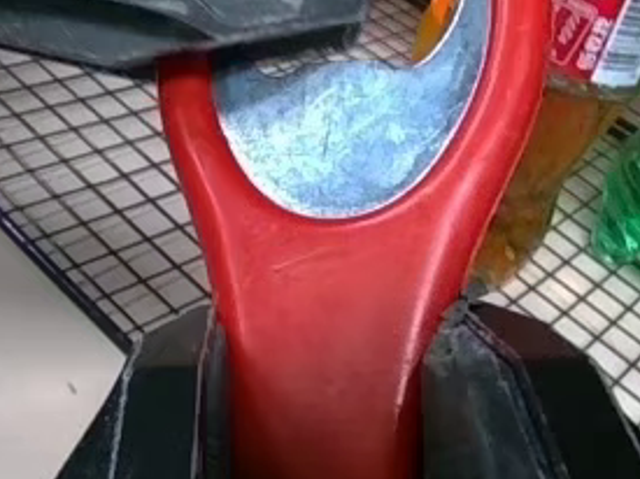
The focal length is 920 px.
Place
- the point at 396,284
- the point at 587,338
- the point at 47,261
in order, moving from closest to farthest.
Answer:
1. the point at 396,284
2. the point at 47,261
3. the point at 587,338

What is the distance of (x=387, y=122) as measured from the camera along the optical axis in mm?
101

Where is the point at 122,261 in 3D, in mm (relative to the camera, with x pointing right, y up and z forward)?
(-53, -6, 242)

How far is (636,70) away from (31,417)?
0.17 meters

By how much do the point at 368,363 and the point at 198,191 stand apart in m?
0.03

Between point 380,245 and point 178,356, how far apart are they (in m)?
0.03

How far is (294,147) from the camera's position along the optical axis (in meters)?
0.10

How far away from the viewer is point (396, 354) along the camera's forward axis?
91mm

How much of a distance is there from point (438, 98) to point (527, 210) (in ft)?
0.55

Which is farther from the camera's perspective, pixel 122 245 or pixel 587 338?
pixel 587 338

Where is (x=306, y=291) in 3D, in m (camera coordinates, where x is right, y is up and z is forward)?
(-0.002, -0.005, 0.094)

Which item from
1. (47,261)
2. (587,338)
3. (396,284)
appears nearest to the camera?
(396,284)

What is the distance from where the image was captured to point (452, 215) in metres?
0.10

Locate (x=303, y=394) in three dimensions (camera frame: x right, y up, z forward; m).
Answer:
(-0.002, -0.015, 0.090)

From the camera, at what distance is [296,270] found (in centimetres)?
9.4

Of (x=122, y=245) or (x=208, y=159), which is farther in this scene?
(x=122, y=245)

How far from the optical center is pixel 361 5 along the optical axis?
10.4cm

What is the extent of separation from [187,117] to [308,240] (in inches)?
0.76

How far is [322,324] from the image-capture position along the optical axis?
92 mm

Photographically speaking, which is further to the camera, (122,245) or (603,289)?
(603,289)

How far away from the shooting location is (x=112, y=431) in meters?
0.07

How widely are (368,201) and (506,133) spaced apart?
0.02m

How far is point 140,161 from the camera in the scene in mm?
276
